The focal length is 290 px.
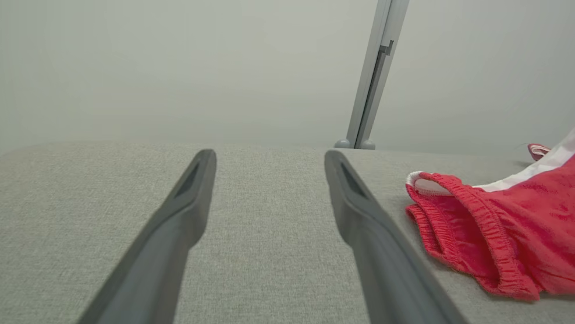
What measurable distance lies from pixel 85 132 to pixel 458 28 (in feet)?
3.12

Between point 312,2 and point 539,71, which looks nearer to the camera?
point 312,2

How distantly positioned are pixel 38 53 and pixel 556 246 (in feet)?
3.02

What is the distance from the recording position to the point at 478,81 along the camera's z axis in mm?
714

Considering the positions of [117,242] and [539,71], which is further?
[539,71]

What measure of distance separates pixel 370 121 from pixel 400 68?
0.492 feet

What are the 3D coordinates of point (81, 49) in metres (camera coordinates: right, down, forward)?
(-0.467, -0.255, 0.603)

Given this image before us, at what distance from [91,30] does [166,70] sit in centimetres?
17.7

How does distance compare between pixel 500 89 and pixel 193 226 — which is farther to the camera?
pixel 500 89

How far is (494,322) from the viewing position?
0.22 metres

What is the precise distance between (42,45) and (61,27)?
69mm

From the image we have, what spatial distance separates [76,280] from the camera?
217mm

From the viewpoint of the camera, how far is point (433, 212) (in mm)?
281

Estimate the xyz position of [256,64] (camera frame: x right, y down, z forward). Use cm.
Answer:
(-7.2, -22.8, 65.1)

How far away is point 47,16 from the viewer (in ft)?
1.84

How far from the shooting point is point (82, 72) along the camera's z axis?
0.63 meters

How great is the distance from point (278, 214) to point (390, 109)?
556 millimetres

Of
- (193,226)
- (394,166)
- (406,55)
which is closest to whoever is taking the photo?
(193,226)

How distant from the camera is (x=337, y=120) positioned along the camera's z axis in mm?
740

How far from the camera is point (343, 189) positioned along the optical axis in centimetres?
8.6

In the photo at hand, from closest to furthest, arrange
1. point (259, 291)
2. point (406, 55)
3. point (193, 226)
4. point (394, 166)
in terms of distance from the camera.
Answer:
point (193, 226) < point (259, 291) < point (394, 166) < point (406, 55)

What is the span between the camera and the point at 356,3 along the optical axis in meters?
0.60

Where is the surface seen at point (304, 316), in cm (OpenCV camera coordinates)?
(1.2, 11.0, 21.3)
